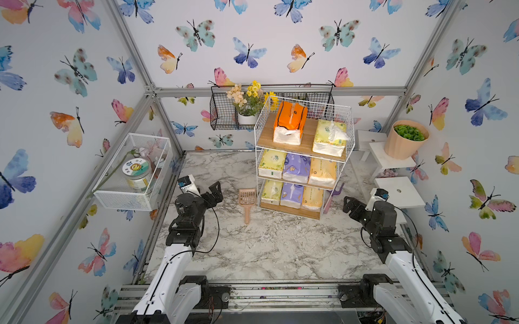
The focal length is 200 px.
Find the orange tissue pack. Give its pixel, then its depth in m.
(290, 122), 0.648 m
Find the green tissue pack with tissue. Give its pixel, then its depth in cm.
(330, 137), 63.0 cm
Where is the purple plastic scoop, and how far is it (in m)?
(334, 192), 1.054 m
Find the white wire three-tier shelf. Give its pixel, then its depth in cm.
(303, 148), 67.6 cm
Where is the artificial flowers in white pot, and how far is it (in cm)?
(248, 107), 94.2 cm
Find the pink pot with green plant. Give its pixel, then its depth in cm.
(404, 138), 79.0 cm
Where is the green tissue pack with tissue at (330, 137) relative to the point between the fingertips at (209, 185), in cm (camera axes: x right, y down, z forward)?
42.7, -16.3, -17.5
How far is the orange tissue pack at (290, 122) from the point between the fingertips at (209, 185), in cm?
40.3
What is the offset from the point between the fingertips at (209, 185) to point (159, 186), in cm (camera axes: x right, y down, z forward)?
-14.7, -0.4, -9.2
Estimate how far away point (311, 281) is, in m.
0.809
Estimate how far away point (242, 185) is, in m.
1.078
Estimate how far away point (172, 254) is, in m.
0.527
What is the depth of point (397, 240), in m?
0.590
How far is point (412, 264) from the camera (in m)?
0.521
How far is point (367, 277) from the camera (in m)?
0.680
